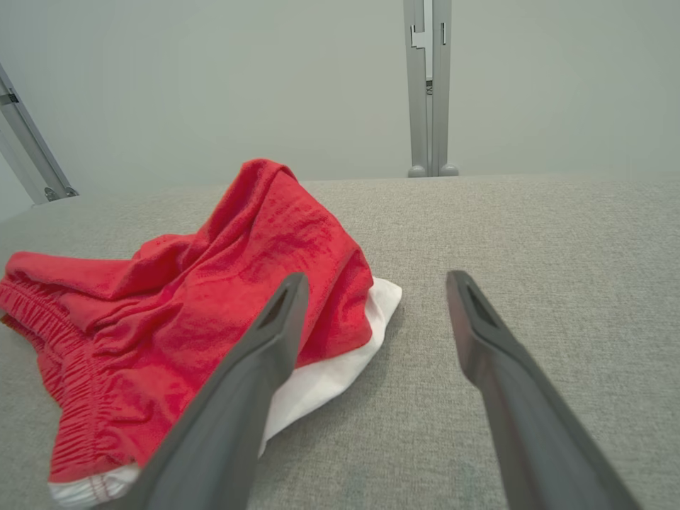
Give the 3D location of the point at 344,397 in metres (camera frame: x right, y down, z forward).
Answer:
(0.003, 0.073, 0.179)

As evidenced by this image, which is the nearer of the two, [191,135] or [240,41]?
[240,41]

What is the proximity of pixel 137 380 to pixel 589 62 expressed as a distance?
773mm

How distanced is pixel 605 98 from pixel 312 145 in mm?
582

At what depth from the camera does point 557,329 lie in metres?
0.189

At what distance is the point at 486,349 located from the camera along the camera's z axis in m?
0.078

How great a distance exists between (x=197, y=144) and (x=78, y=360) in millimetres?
772

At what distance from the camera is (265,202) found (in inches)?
7.01

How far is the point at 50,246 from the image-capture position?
0.383 metres

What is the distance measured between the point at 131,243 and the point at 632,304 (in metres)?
0.411

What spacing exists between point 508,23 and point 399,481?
2.313ft

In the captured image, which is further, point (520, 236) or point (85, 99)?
point (85, 99)

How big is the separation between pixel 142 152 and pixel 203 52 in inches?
12.90

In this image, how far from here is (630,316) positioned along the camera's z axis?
0.188m

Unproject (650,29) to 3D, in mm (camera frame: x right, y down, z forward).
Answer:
(509, -372, 517)

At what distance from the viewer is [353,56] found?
66.7cm

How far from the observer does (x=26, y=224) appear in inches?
18.49

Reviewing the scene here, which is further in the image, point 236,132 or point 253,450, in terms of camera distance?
point 236,132

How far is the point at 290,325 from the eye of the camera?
0.299 feet

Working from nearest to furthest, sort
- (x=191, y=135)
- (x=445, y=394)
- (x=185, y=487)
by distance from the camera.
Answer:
(x=185, y=487)
(x=445, y=394)
(x=191, y=135)

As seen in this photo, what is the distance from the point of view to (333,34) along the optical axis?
652 millimetres

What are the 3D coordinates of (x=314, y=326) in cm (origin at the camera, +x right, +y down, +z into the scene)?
(-1.1, 3.3, 16.2)

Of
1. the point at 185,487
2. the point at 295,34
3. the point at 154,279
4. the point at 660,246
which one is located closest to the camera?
the point at 185,487
